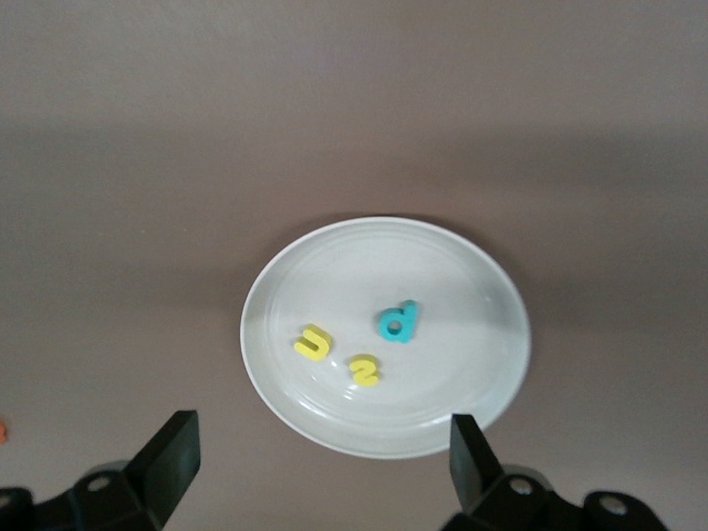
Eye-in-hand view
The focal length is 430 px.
Of the surface at (221, 333) and the surface at (672, 193), the one in front from the camera's view is the surface at (672, 193).
The surface at (235, 220) has a depth from the camera of 29.4 centimeters.
Between the surface at (125, 301) and the surface at (478, 200), the lens is nearest to the surface at (478, 200).
The surface at (549, 415) is at a depth of 32.9 centimeters.
The estimated depth of the surface at (556, 202) from the camera is 26.5 centimeters.
